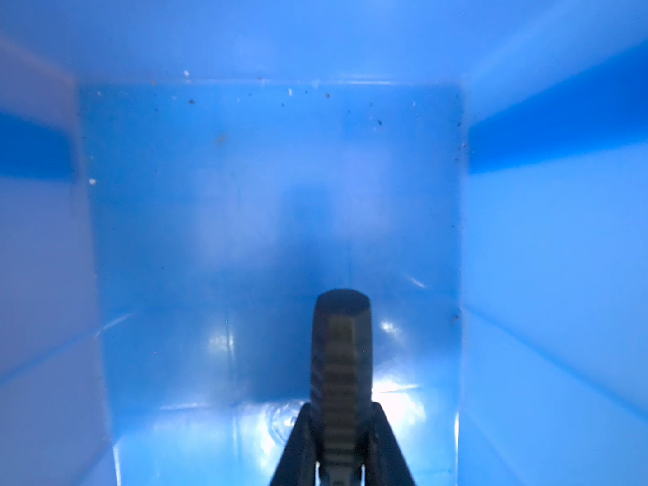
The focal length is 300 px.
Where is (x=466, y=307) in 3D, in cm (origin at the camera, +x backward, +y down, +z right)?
(-10.6, 2.2, 5.2)

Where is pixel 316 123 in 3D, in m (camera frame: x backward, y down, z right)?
(-0.103, -0.037, -0.002)

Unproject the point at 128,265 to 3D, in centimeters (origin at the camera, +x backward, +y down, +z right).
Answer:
(-10.5, 0.7, -6.4)

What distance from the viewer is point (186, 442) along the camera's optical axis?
0.372ft

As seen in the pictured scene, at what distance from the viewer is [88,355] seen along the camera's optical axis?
3.99 inches

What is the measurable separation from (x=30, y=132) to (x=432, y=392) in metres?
0.14

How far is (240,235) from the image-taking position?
0.11 meters

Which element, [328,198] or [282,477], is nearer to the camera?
[282,477]

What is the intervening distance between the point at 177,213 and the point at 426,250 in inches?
3.40

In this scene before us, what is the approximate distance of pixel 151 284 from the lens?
106 millimetres

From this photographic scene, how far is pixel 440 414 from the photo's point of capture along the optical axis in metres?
0.11

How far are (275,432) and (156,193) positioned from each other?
90 millimetres

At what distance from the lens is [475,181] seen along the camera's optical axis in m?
0.10

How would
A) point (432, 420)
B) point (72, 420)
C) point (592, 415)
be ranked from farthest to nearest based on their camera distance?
point (432, 420) > point (72, 420) > point (592, 415)

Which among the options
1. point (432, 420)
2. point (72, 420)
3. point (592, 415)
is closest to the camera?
point (592, 415)

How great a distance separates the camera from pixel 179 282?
10.7 centimetres

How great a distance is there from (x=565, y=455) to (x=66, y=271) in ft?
0.45

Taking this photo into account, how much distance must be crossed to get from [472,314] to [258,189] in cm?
8.4

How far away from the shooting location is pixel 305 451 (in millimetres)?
71

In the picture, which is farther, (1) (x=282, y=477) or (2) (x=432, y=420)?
(2) (x=432, y=420)

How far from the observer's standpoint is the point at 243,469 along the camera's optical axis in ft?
0.38

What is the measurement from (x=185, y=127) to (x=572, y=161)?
0.349 feet
